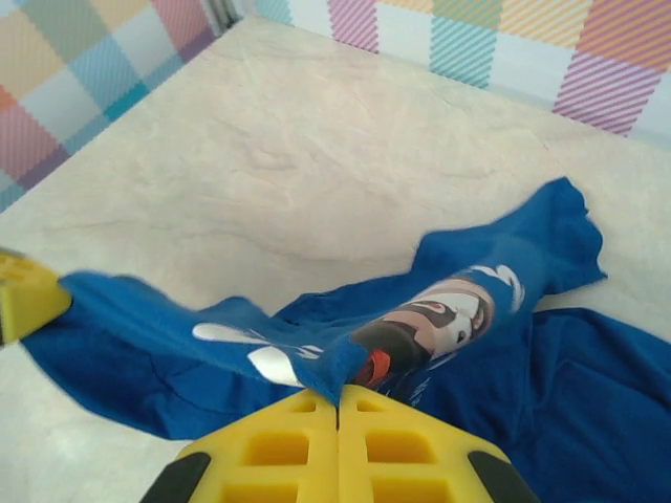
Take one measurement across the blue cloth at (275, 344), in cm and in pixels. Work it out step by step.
True span ≈ 45.6 cm
Endpoints: (27, 349), (654, 338)
Apparent span = √((654 - 27)² + (349 - 338)²) = 627 px
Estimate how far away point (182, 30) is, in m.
0.737
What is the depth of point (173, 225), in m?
0.516
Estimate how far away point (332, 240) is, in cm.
46.5
